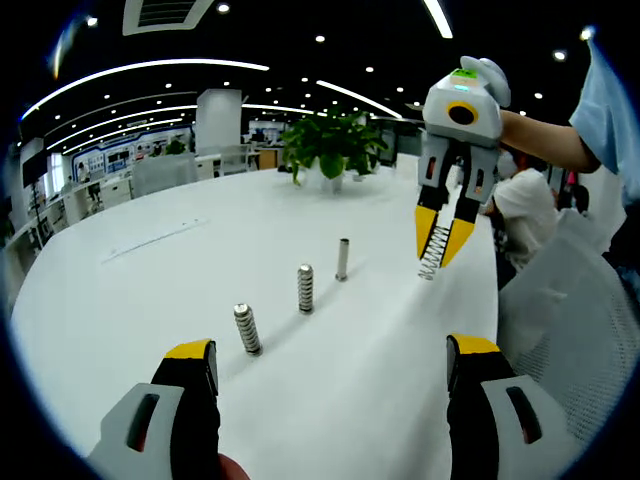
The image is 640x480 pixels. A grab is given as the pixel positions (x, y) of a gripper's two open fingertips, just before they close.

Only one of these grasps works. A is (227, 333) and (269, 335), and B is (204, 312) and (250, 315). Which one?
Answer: A

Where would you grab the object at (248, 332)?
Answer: [[231, 338], [264, 325]]

